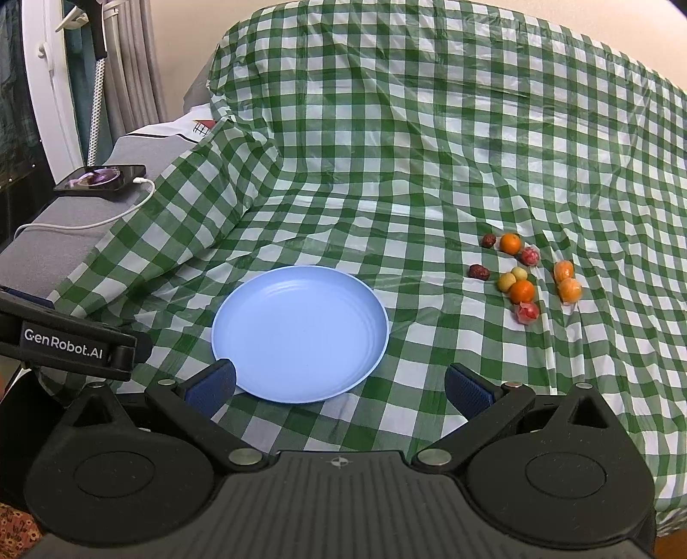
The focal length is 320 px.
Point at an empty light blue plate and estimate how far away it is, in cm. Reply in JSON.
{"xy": [301, 336], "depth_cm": 36.7}
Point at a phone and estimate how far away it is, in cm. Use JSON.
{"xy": [101, 181], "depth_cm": 34.2}
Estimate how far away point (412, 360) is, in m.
0.343
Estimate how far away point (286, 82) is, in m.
0.574
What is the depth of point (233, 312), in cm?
37.5
